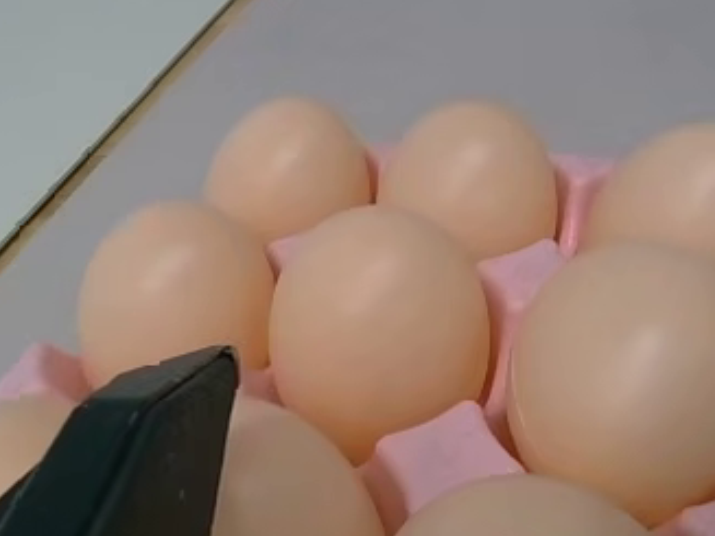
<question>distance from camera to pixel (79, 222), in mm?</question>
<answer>About 256 mm</answer>
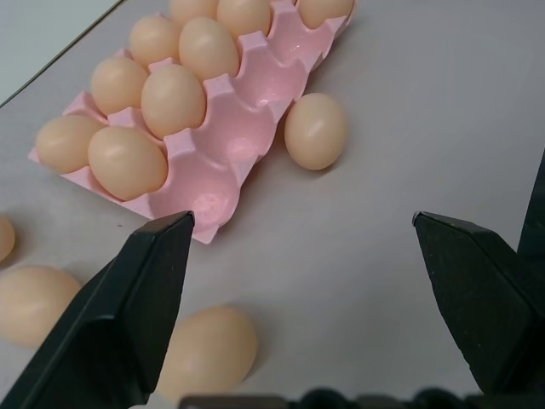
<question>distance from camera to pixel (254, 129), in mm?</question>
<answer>About 206 mm</answer>
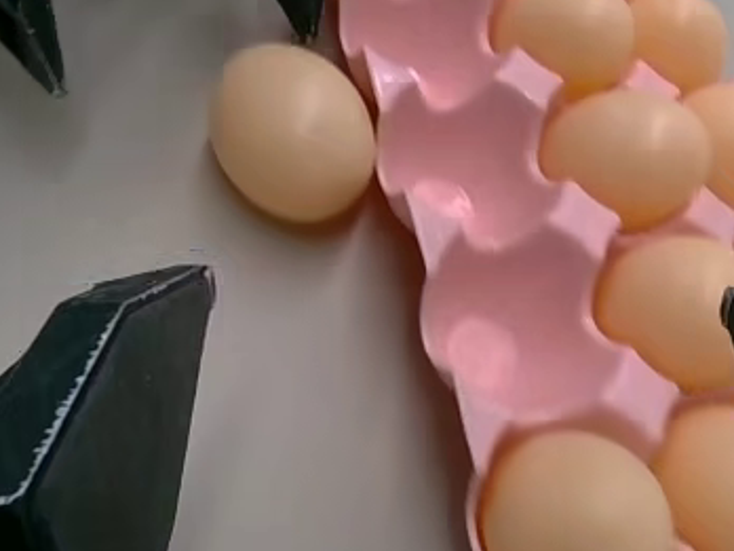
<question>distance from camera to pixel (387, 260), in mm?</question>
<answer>About 221 mm</answer>
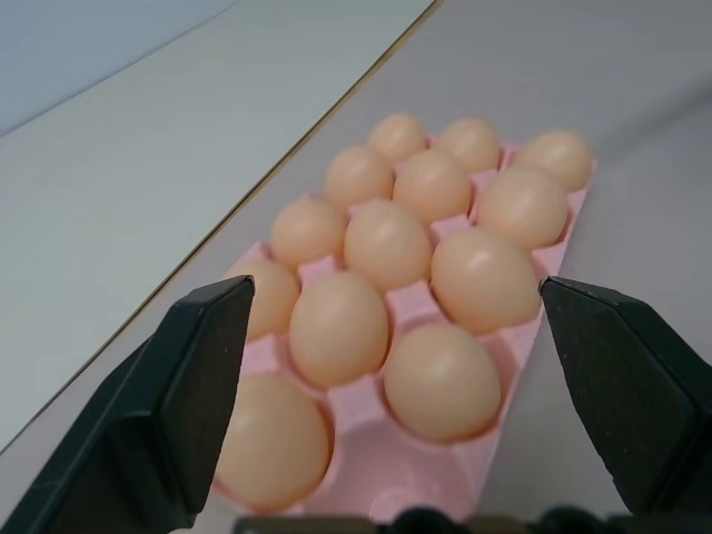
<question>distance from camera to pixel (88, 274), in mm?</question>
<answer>About 260 mm</answer>
